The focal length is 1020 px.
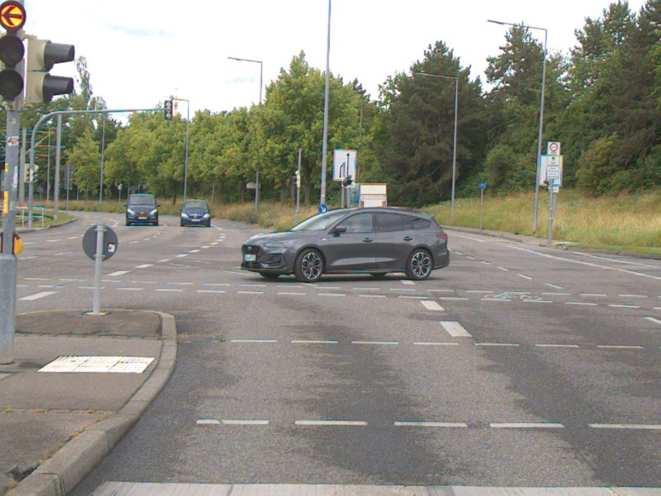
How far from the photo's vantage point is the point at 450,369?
31.3 ft

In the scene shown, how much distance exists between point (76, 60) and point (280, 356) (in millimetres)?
3346

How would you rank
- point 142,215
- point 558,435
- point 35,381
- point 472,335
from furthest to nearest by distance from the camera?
point 142,215 → point 472,335 → point 35,381 → point 558,435

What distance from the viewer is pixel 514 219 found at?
65.2m

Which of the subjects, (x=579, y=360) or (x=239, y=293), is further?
(x=239, y=293)

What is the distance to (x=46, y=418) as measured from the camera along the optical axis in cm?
697

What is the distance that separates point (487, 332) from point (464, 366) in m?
2.76

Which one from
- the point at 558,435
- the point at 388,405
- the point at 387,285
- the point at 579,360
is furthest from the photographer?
the point at 387,285

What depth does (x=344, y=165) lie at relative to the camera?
54498 millimetres

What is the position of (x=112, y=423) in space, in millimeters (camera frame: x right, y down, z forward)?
(-1406, 1078, 6688)

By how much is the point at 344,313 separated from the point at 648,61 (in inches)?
2407

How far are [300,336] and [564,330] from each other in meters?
3.34

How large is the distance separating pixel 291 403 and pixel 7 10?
4067 millimetres

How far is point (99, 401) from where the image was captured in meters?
7.65

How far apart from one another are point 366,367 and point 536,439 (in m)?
2.98

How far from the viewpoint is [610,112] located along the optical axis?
248 ft

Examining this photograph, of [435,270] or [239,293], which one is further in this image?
[435,270]

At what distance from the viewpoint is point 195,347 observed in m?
10.9

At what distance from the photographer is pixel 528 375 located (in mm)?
9418

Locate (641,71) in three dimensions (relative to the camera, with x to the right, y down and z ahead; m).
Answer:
(21.86, -11.79, 70.14)

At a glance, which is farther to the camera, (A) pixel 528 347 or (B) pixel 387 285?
(B) pixel 387 285

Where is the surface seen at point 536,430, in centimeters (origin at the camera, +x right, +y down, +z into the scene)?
(142, 120, 699)

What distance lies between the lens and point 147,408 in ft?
24.8
